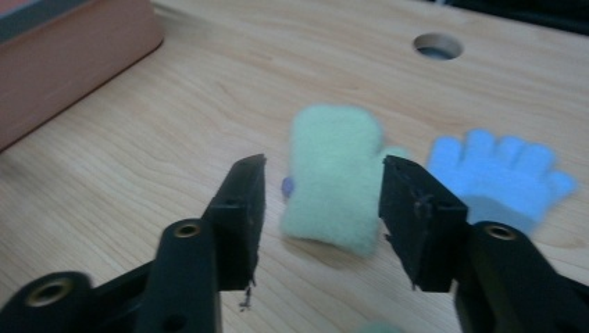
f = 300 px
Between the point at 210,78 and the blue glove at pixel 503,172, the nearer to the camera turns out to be the blue glove at pixel 503,172.
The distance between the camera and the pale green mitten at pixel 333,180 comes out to 0.201 m.
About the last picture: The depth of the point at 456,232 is 0.072 m.
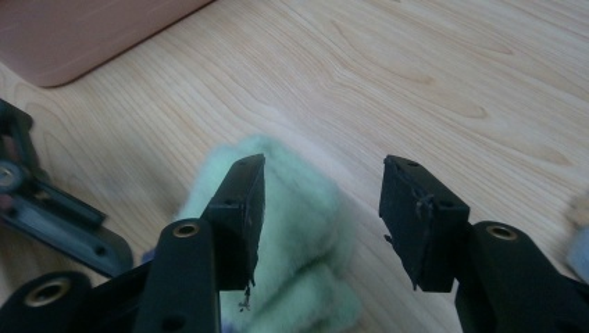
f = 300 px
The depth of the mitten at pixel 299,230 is 0.103 m.
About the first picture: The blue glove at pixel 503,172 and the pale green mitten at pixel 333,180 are 0.117 m apart.
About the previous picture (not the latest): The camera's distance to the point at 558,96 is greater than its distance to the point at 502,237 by 0.195 m.
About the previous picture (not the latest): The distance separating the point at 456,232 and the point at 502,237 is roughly 0.009 m.
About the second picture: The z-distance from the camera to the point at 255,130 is 0.202 m.
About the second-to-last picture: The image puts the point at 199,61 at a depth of 0.320 m.
